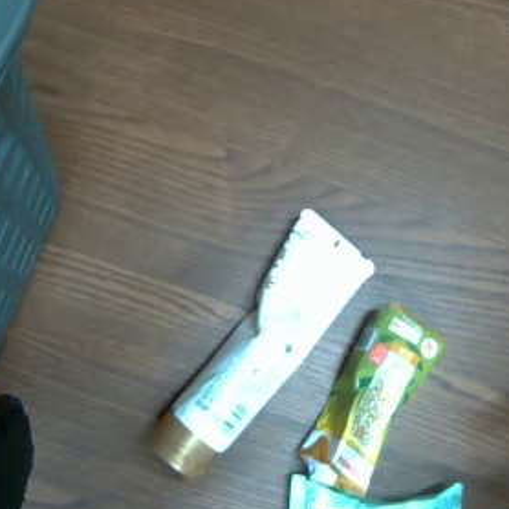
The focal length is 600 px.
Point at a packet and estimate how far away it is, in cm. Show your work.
Pixel: (396, 352)
Edges: (324, 484), (415, 319)
Size in pixels = √((415 − 324)² + (484 − 319)²) = 188 px
True size ≈ 13.6 cm
Depth = focal length × true size ÷ size in pixels = 600 × 13.6 ÷ 188 = 43.4 cm
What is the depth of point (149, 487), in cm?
43.0
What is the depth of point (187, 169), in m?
0.493
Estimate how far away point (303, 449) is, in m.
0.447
